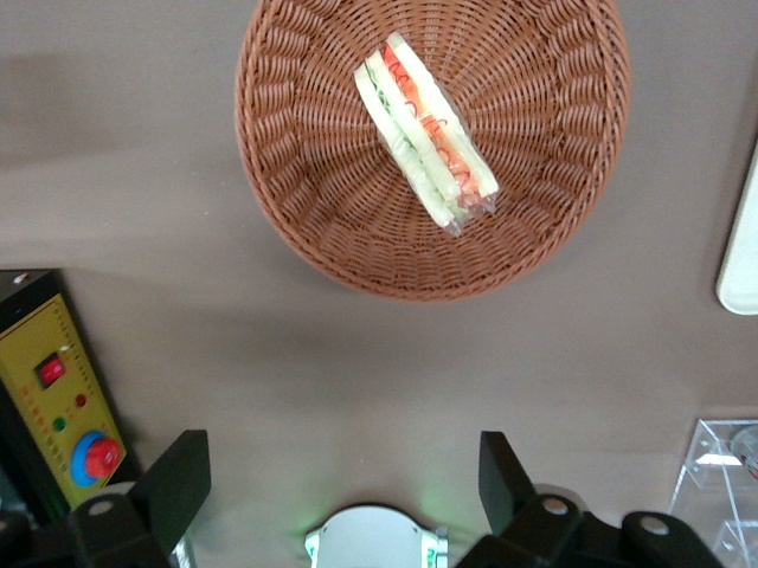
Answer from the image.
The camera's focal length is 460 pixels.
In your own frame, how far and which ways do you need to move to touch the basket weave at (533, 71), in cm? Right by 13.2 centimeters, up by 18.9 centimeters, forward by 22.9 centimeters.
